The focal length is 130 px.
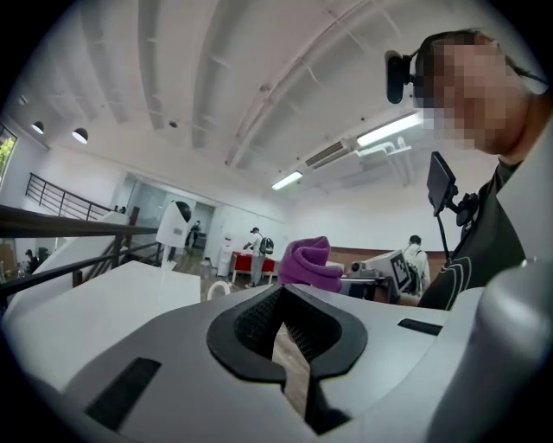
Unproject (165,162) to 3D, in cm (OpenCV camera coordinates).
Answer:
(-376.8, -188.1, 321.3)

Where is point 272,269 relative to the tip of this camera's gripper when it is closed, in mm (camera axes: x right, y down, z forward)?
(-299, 1572, 4019)

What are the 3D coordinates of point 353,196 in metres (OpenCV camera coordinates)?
(2.103, -0.676, 3.497)

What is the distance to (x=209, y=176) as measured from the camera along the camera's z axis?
3.98 m

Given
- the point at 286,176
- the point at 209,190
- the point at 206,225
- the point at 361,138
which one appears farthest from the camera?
the point at 206,225

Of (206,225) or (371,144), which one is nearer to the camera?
(371,144)

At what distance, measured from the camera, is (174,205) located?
0.29 meters

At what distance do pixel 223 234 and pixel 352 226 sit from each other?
157.43 inches

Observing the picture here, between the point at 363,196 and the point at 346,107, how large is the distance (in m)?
2.33

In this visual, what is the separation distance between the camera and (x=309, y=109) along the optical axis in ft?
6.49

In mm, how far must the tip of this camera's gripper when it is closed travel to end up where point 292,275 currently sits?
51

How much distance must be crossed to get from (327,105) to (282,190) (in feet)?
9.83

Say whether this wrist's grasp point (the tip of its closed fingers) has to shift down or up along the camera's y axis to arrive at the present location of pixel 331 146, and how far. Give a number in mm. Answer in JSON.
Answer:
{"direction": "up", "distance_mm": 1365}

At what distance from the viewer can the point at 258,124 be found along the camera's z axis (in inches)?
91.80

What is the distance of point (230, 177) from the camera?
4.34 meters

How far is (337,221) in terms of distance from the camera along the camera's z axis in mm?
3774

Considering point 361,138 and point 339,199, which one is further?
point 339,199

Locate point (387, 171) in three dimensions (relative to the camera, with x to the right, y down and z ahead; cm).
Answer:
(266.1, -121.5, 264.5)

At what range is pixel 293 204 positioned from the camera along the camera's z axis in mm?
5502

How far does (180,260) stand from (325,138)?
5683 millimetres

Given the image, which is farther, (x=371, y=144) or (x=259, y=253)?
(x=259, y=253)

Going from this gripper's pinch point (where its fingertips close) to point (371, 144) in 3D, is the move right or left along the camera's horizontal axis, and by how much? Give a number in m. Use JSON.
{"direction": "right", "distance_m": 1.582}

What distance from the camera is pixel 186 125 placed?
9.016 ft

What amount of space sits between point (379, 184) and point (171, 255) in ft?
20.20

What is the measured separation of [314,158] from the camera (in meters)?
2.40

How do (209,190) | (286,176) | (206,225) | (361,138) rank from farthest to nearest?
(206,225)
(209,190)
(286,176)
(361,138)

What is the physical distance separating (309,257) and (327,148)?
2525mm
